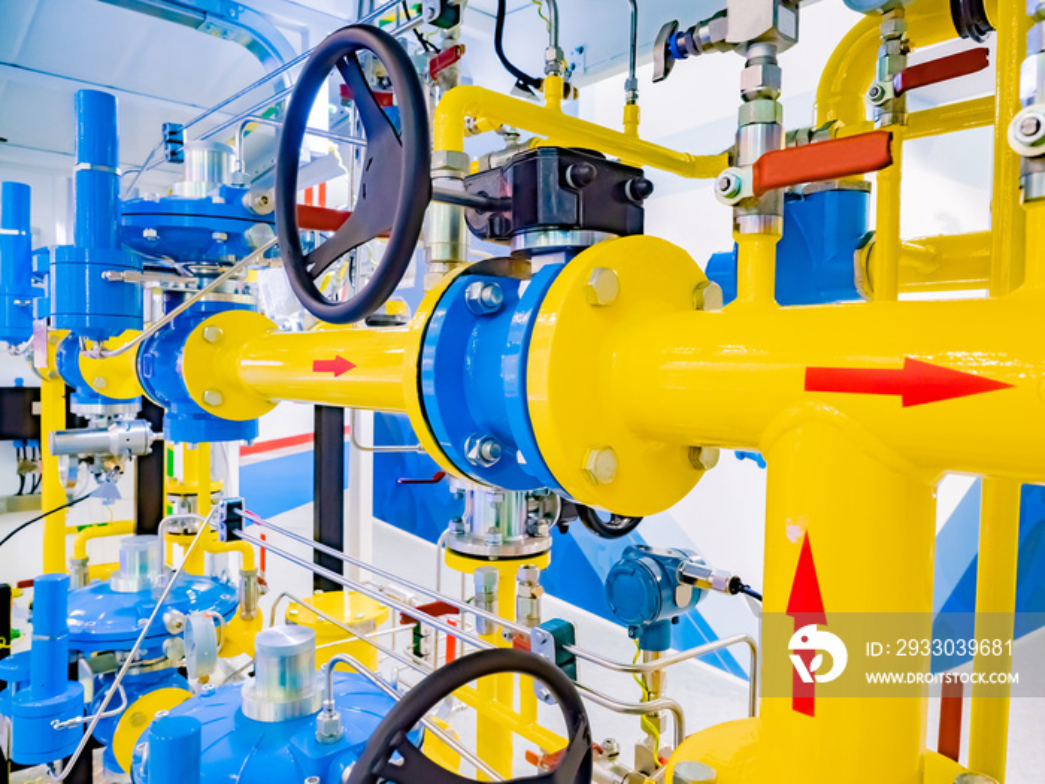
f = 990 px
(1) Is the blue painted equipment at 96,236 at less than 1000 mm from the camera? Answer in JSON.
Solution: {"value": false}
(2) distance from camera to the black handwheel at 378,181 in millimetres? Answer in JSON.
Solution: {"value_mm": 943}
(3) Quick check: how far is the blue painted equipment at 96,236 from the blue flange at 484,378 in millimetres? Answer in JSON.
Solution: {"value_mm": 888}
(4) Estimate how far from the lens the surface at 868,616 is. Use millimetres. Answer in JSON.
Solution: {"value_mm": 702}
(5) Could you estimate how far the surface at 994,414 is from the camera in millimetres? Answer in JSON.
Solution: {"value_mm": 660}
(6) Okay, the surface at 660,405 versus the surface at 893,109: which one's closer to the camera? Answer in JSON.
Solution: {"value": "surface at 660,405"}
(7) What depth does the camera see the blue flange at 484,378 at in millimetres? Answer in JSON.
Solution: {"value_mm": 912}
